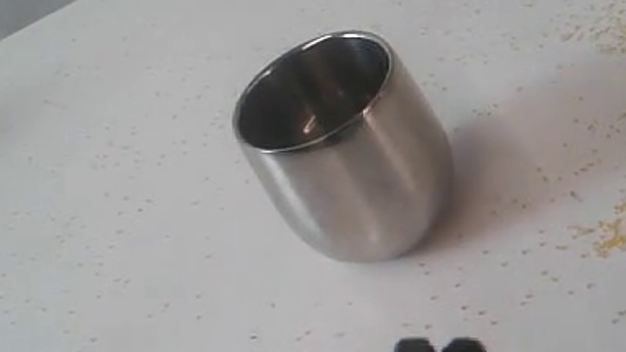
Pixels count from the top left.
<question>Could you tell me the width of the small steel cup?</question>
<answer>0.069 m.</answer>
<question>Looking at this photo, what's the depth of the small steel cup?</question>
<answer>0.276 m.</answer>
